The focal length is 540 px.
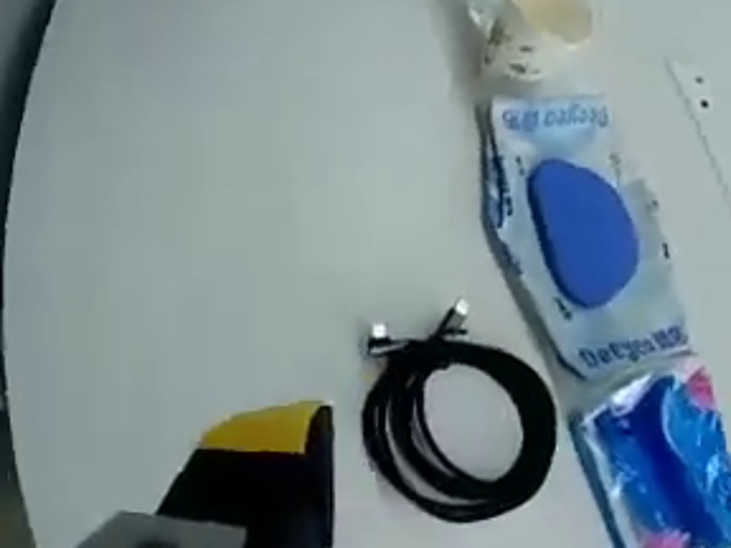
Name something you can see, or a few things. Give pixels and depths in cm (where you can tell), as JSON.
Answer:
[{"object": "coiled black cable", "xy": [458, 430]}, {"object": "small blue packet", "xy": [658, 470], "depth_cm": 28.4}, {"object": "white table", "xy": [244, 87], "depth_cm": 35.1}, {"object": "blue disc", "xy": [582, 232], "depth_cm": 34.1}, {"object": "paper cup", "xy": [536, 24], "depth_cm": 32.0}]

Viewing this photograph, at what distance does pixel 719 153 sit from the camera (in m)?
0.41

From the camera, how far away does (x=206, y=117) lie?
1.110ft

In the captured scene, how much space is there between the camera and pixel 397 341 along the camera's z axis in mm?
301

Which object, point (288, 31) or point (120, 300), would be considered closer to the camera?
point (120, 300)

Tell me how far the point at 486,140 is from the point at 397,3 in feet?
0.48

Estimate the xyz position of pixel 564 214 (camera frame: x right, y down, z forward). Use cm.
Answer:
(13.5, -3.9, 34.4)

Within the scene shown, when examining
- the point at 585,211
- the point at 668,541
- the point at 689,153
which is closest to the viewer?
the point at 668,541

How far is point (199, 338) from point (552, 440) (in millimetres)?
207

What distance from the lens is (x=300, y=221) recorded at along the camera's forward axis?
32.6 centimetres

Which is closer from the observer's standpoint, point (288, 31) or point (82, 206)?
point (82, 206)

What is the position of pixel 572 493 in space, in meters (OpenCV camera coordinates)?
(0.114, 0.139, 0.290)

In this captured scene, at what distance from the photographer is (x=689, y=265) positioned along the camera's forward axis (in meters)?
0.36

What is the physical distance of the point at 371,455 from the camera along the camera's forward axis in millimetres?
284

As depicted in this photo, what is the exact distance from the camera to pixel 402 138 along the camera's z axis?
0.36 metres

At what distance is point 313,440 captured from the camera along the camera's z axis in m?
0.10

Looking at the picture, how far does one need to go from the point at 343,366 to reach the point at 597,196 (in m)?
0.21

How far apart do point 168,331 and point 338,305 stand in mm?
102
